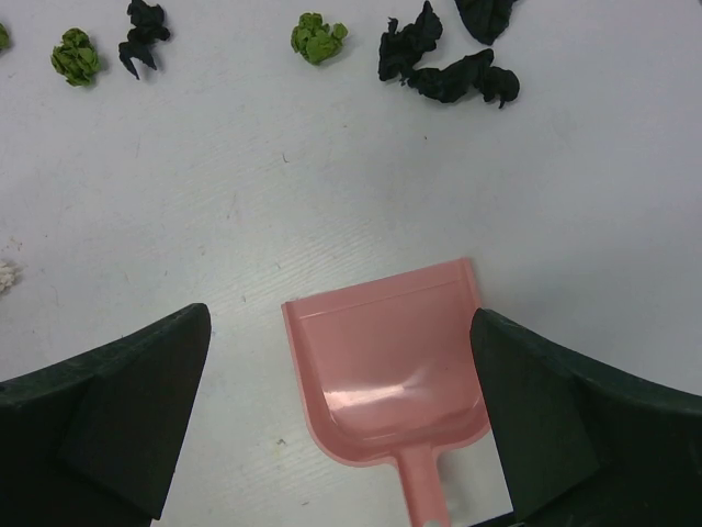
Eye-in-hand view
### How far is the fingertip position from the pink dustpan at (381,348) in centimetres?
About 18.9 centimetres.

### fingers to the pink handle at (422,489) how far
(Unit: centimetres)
About 20.0 centimetres.

